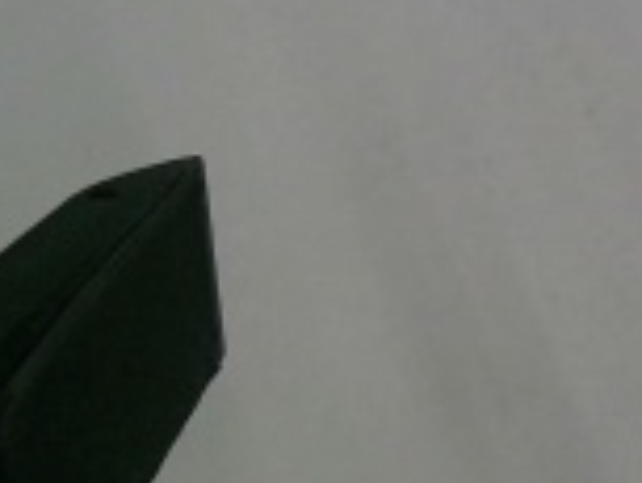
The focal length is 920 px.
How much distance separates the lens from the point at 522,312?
25.8cm

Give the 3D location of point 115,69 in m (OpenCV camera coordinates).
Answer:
(-0.060, -0.052, 0.290)

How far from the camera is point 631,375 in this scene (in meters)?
0.25

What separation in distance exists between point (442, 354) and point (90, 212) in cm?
18.2

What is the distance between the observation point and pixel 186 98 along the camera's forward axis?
28.5 centimetres

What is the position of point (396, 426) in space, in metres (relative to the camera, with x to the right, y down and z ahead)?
(0.022, 0.050, 0.257)

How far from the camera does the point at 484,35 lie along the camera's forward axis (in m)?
0.28

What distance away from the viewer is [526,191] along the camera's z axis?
0.870 feet

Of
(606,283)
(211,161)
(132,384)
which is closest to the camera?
(132,384)

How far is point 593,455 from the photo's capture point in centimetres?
24.7

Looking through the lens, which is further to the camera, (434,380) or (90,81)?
(90,81)

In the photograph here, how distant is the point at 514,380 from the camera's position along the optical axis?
25.5 centimetres

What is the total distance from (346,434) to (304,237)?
0.185 feet

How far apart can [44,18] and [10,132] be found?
3.7 cm

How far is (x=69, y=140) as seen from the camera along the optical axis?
28.7 cm

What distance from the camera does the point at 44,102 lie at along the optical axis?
11.44 inches

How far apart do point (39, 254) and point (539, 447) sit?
195 mm

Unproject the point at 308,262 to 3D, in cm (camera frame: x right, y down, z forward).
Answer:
(-0.2, 0.6, 27.0)

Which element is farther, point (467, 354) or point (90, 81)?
point (90, 81)

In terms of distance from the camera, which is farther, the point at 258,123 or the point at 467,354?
the point at 258,123

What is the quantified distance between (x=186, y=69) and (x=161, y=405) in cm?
21.0

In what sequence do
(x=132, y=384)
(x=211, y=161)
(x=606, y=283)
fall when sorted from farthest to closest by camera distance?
1. (x=211, y=161)
2. (x=606, y=283)
3. (x=132, y=384)

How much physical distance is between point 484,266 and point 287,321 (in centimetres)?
5.7
